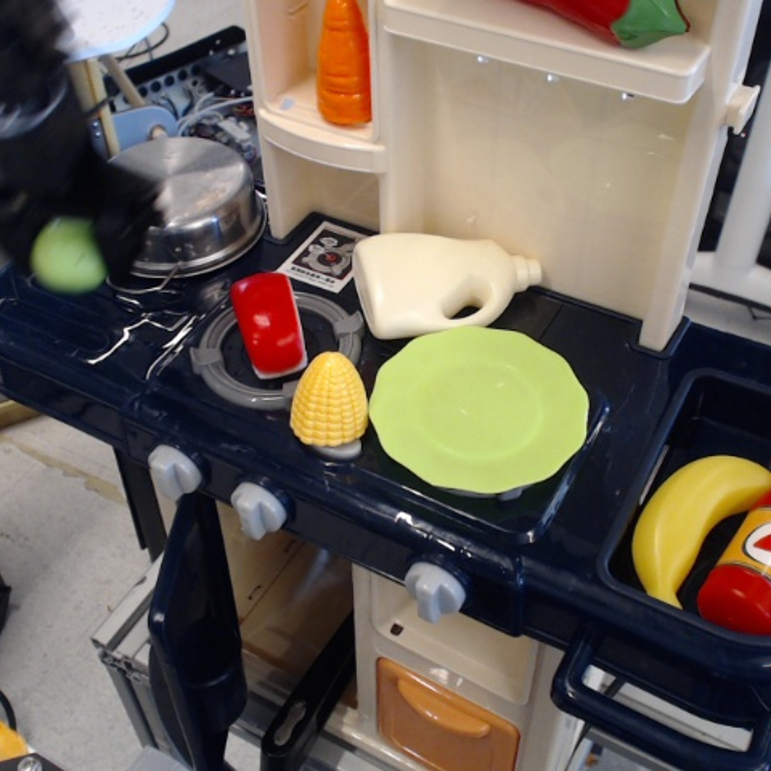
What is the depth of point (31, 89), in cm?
37.9
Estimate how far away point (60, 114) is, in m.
0.407
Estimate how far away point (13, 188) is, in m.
0.446
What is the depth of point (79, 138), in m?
0.429
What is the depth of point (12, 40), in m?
0.360
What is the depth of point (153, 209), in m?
0.441
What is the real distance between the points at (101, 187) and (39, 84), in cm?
5.4
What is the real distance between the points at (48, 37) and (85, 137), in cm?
6.9
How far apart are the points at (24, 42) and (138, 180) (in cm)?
7.7
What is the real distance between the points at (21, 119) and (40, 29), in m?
0.038
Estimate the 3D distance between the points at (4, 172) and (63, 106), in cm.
4.0
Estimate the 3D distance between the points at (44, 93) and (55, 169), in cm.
3.5
